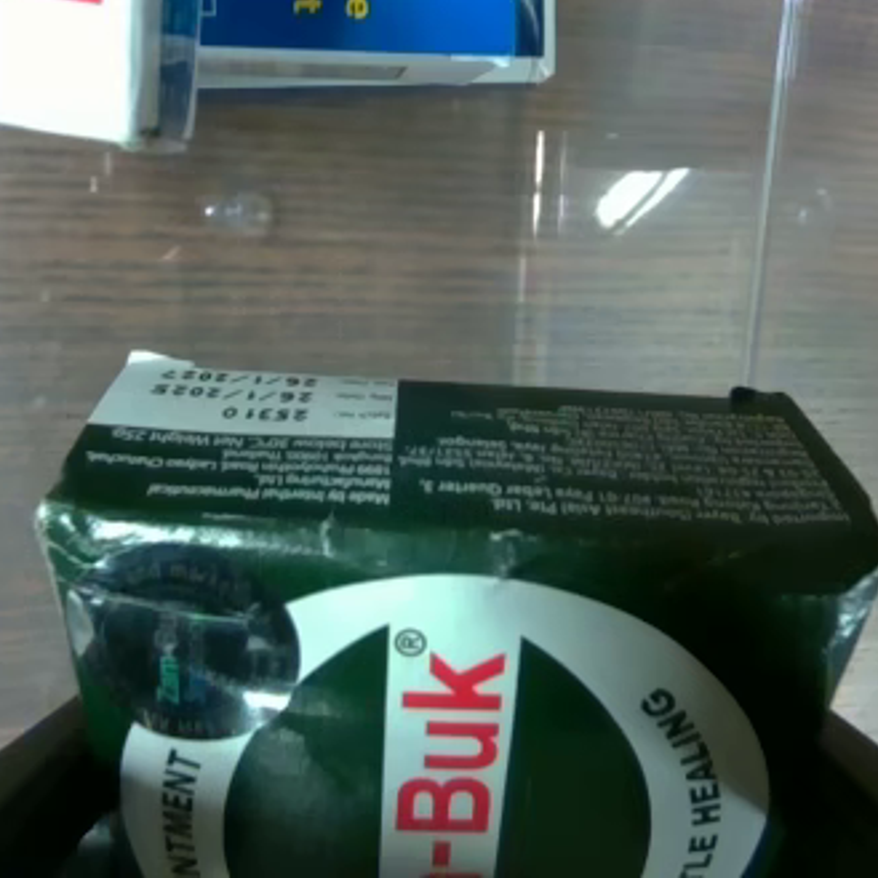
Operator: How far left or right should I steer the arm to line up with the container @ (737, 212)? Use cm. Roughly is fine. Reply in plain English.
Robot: The left-right offset of the container @ (737, 212) with respect to the end effector is 6 centimetres right.
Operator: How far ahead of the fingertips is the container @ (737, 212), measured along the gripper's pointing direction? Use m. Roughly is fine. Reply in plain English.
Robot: Looking down the gripper's axis, the fingertips are behind the container @ (737, 212) by 0.11 metres.
